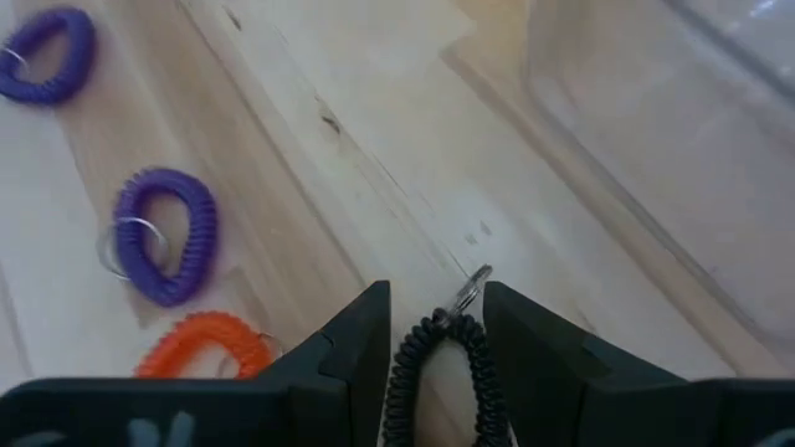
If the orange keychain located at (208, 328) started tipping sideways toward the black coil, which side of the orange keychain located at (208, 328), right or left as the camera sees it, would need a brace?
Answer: Right
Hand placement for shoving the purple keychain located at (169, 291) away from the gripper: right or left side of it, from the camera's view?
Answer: Right
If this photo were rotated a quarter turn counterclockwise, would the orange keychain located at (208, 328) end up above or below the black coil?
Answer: Below
